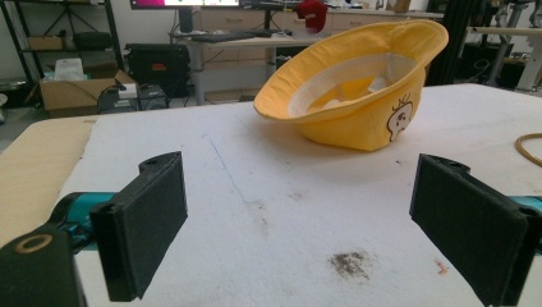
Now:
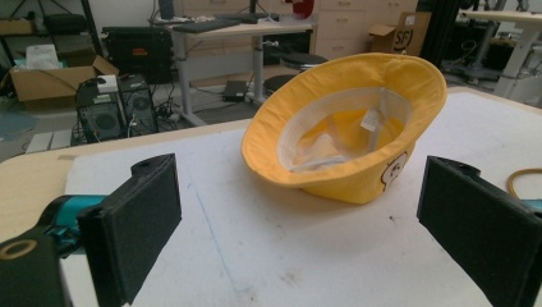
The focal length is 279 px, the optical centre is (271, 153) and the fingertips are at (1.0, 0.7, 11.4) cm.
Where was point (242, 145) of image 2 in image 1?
[254, 102]
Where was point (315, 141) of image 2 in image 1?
[323, 106]
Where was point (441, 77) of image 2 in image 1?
[444, 31]
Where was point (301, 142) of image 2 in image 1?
[310, 109]
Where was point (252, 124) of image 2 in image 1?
[264, 88]
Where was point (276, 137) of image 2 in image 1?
[287, 100]
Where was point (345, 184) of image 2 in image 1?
[352, 128]
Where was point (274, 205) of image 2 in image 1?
[284, 150]
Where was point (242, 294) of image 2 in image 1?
[251, 204]
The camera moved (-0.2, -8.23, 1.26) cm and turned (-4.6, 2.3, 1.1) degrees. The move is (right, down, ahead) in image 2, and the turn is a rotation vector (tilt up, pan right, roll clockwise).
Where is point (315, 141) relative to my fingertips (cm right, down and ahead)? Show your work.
Same point in image 1: (323, 106)
Lens distortion: small
Without the rotation = (323, 106) rotated by (4.6, -2.3, -1.1) degrees = (311, 82)
Disparity in y = 82 - 141 = -59 px
Pixels from centre = 82 - 153 = -71 px
Depth = (focal length · move down - pixels from centre · move ahead) / disparity = (279 · (-8.23) - (-71) · 1.26) / (-59) = (-2296.17 - (-89.46)) / (-59) = -2206.71 / (-59) = 37.4 cm
Right of the camera = (x - centre x) · depth / focal length = (315 - 271) · 37.4 / 279 = 5.9 cm
Down from the camera = (y - centre y) · depth / focal length = (141 - 153) · 37.4 / 279 = -1.6 cm
Offset = (right, down, depth) - fingertips = (5.9, -1.6, 37.4) - (1.0, 0.7, 11.4) = (4.9, -2.3, 26.0) cm
Is that point where the fingertips would close? no
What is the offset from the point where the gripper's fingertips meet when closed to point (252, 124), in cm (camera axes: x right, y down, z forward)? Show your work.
Same point in image 1: (264, 88)
Lens distortion: small
Without the rotation = (264, 88) rotated by (4.6, -2.3, -1.1) degrees = (251, 64)
Disparity in y = 64 - 124 = -60 px
Pixels from centre = 64 - 153 = -89 px
Depth = (focal length · move down - pixels from centre · move ahead) / disparity = (279 · (-8.23) - (-89) · 1.26) / (-60) = (-2296.17 - (-112.14)) / (-60) = -2184.03 / (-60) = 36.4 cm
Right of the camera = (x - centre x) · depth / focal length = (252 - 271) · 36.4 / 279 = -2.5 cm
Down from the camera = (y - centre y) · depth / focal length = (124 - 153) · 36.4 / 279 = -3.8 cm
Offset = (right, down, depth) - fingertips = (-2.5, -3.8, 36.4) - (1.0, 0.7, 11.4) = (-3.5, -4.5, 25.0) cm
Is that point where the fingertips would close? no
